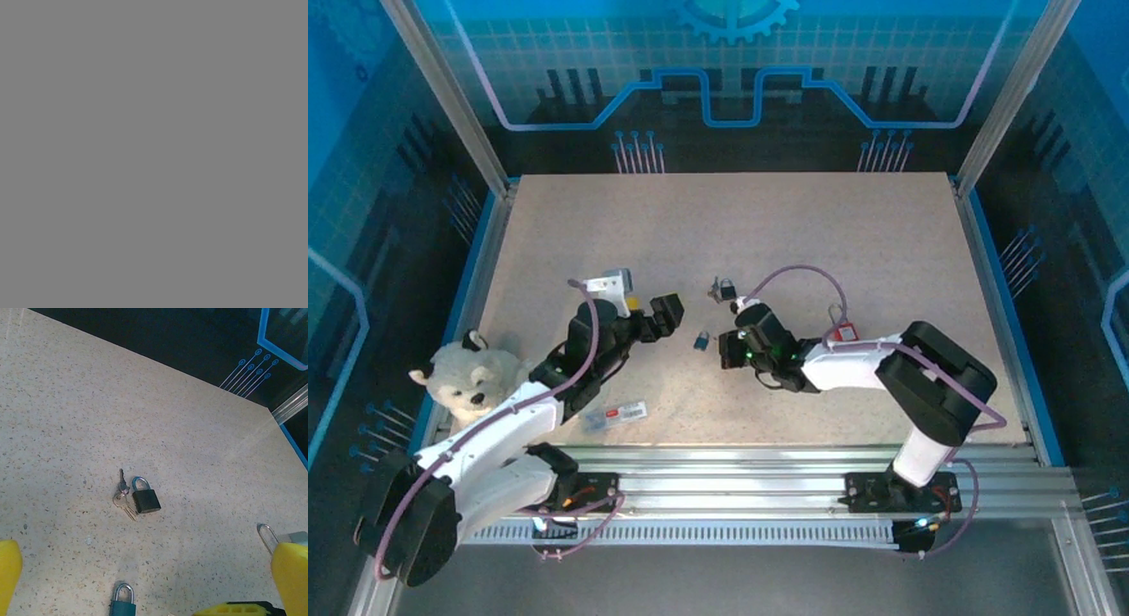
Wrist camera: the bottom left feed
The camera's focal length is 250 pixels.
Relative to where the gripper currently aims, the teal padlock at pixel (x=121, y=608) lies 0.9 in left and 6.0 in down.
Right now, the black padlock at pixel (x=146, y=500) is 9.0 in from the gripper tips.
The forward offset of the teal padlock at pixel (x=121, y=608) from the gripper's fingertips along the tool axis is 3.1 in.
